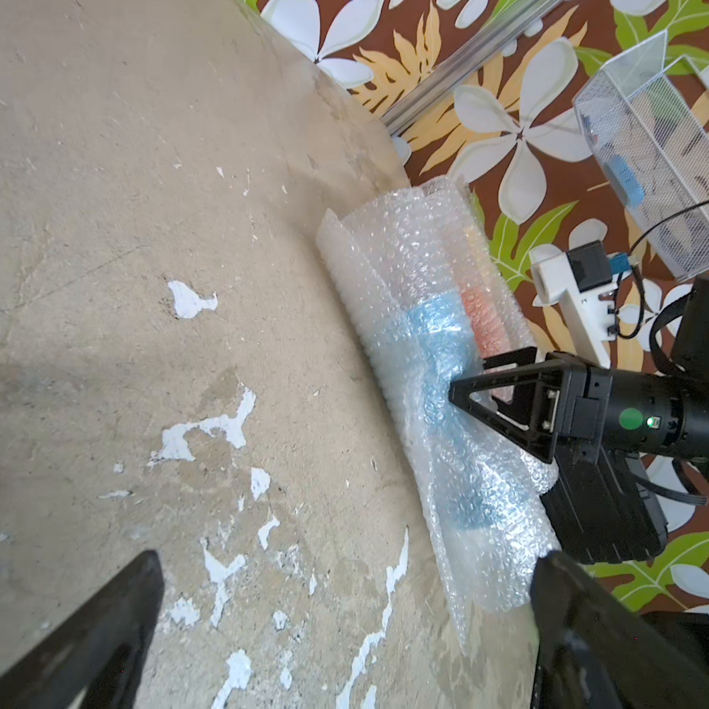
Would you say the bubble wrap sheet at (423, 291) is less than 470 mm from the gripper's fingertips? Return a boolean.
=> True
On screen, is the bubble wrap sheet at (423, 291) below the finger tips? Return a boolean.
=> False
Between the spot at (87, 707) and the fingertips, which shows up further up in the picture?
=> The fingertips
